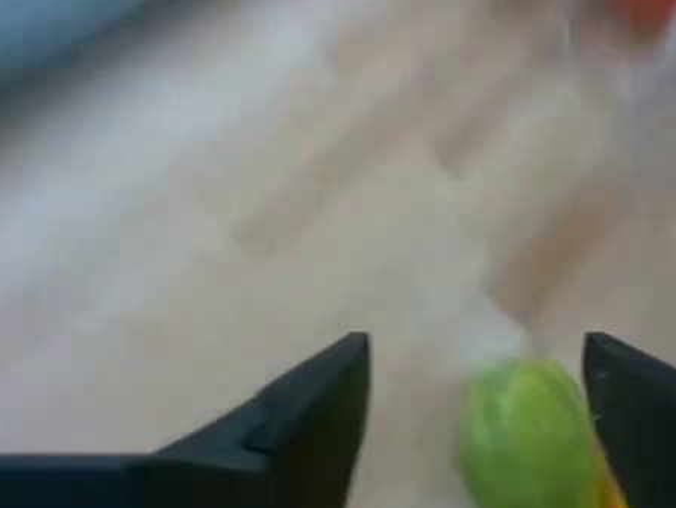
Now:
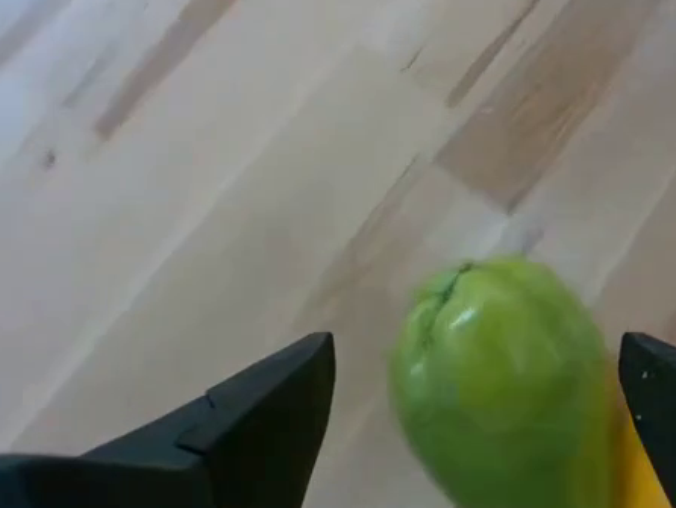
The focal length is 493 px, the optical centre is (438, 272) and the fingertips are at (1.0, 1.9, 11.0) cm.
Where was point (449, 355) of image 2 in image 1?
[501, 419]
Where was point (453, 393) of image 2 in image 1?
[504, 440]
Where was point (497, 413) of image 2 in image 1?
[534, 454]
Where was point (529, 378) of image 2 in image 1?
[553, 435]
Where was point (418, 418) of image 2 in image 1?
[475, 463]
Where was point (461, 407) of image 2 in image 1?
[509, 449]
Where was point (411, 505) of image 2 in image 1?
out of view
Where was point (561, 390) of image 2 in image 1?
[573, 445]
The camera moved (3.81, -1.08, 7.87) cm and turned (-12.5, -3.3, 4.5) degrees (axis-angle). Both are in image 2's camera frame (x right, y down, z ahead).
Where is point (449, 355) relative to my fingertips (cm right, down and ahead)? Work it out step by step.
In image 1: (501, 419)
Lens distortion: small
Corrected for the turn = (501, 419) rotated by (12.5, 3.3, -4.5) degrees = (534, 302)
Shift in x = 534 - 449 = 85 px
Pixels from centre = 534 - 438 = 96 px
Depth = (focal length * move right - pixels from centre * move ahead) / shift = (493 * 3.81 - 96 * 7.87) / 85 = (1878.33 - 755.52) / 85 = 1122.81 / 85 = 13.2 cm
Right of the camera = (x - centre x) * depth / focal length = (449 - 438) * 13.2 / 493 = 0.3 cm
Down from the camera = (y - centre y) * depth / focal length = (355 - 272) * 13.2 / 493 = 2.2 cm
Offset = (right, down, depth) - fingertips = (0.3, 2.2, 13.2) - (1.0, 1.9, 11.0) = (-0.7, 0.3, 2.2) cm
Between the fingers? no
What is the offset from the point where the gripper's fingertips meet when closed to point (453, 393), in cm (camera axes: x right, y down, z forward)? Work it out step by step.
In image 1: (504, 440)
Lens distortion: small
Corrected for the turn = (504, 440) rotated by (12.5, 3.3, -4.5) degrees = (538, 321)
Shift in x = 538 - 453 = 85 px
Pixels from centre = 538 - 438 = 100 px
Depth = (focal length * move right - pixels from centre * move ahead) / shift = (493 * 3.81 - 100 * 7.87) / 85 = (1878.33 - 787) / 85 = 1091.33 / 85 = 12.8 cm
Right of the camera = (x - centre x) * depth / focal length = (453 - 438) * 12.8 / 493 = 0.4 cm
Down from the camera = (y - centre y) * depth / focal length = (393 - 272) * 12.8 / 493 = 3.1 cm
Offset = (right, down, depth) - fingertips = (0.4, 3.1, 12.8) - (1.0, 1.9, 11.0) = (-0.6, 1.2, 1.8) cm
Between the fingers? no
